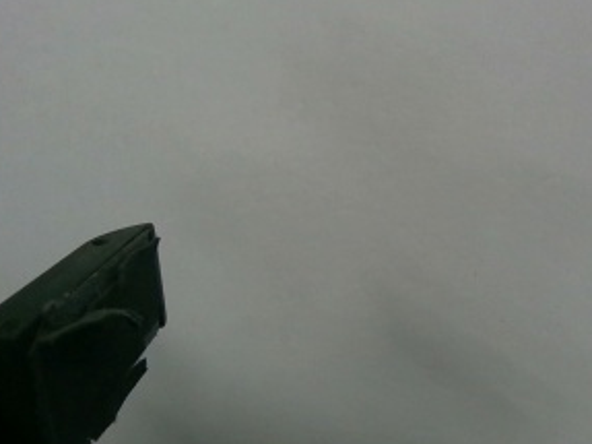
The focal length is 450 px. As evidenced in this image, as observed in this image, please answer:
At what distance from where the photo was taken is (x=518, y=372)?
5.68 inches

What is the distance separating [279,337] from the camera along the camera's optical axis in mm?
157

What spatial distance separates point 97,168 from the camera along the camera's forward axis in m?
0.186

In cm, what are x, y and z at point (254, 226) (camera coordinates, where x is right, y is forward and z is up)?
(-1.5, 17.1, -0.2)

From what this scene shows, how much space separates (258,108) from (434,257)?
0.092 meters

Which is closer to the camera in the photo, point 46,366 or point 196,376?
point 46,366

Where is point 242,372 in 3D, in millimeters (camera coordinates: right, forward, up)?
(-18, 155, -51)

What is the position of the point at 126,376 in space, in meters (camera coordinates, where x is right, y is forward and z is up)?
(-0.028, 0.078, -0.026)

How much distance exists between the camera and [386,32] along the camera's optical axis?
19.1cm

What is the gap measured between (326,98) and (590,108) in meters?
0.107

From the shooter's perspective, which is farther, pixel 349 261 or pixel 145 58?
pixel 145 58

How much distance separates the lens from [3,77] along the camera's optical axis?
0.672 ft

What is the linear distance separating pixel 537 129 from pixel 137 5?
18.3 cm

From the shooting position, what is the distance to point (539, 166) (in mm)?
165

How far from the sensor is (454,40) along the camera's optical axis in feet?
0.610

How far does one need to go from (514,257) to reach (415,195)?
0.042 m

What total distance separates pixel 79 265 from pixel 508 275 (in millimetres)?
136

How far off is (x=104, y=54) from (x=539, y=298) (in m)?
0.203

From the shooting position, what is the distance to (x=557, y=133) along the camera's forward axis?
0.168m

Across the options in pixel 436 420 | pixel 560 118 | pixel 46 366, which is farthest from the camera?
pixel 560 118

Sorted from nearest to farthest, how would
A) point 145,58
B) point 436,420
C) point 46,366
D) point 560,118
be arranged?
point 46,366 → point 436,420 → point 560,118 → point 145,58

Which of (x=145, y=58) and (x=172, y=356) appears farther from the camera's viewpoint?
(x=145, y=58)

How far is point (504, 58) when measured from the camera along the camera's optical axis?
181 millimetres
